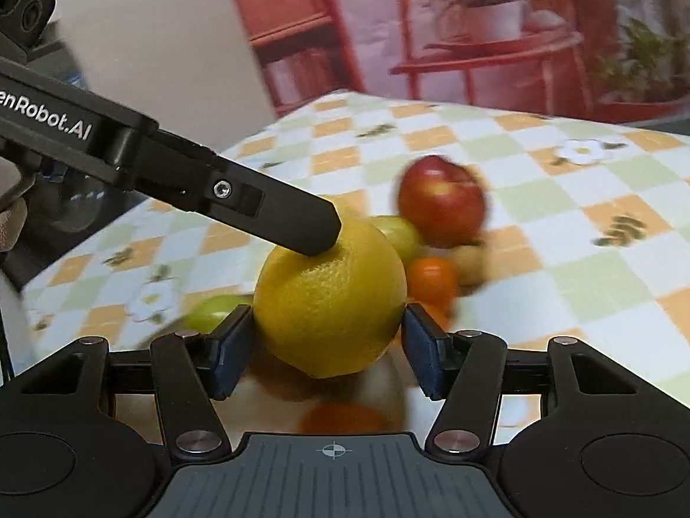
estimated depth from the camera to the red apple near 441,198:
0.280 metres
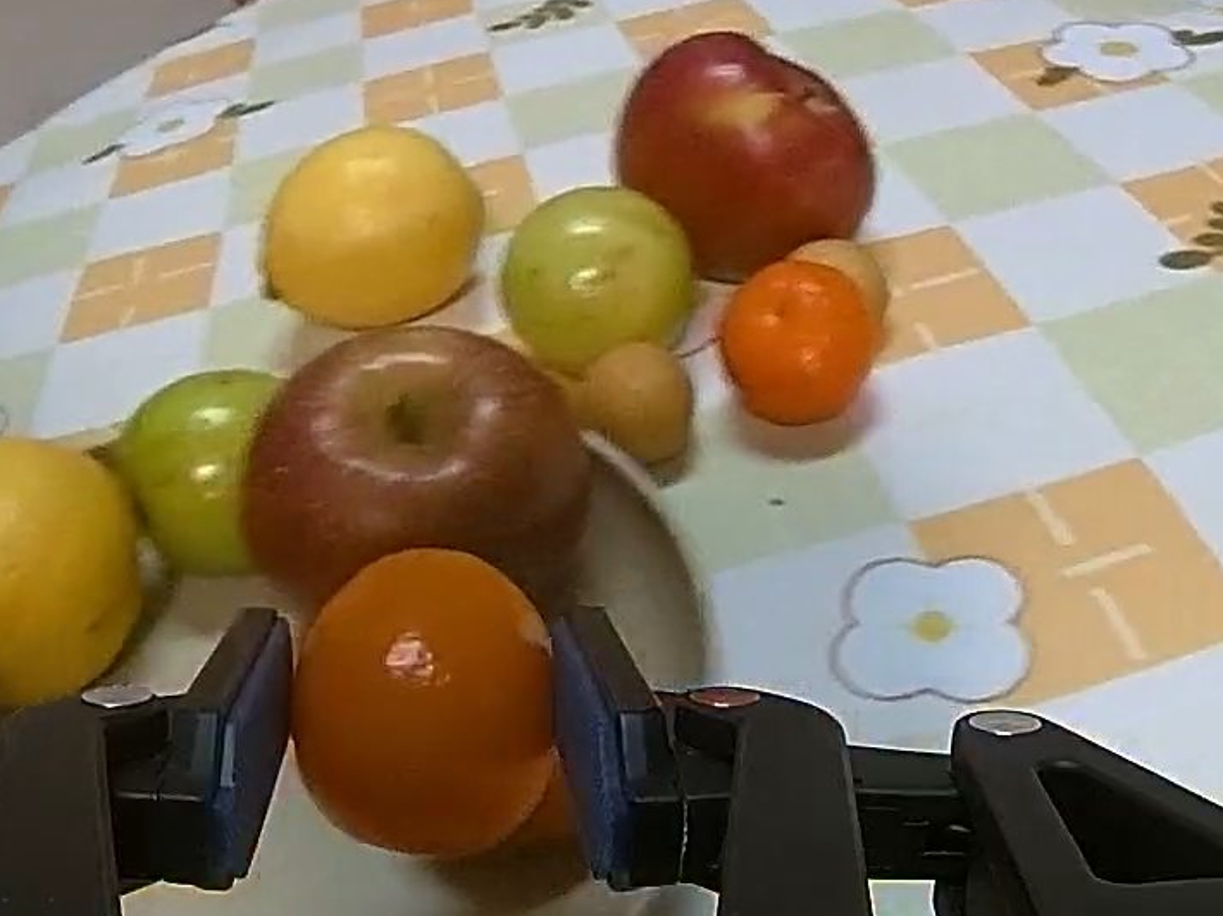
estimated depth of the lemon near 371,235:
0.339 metres
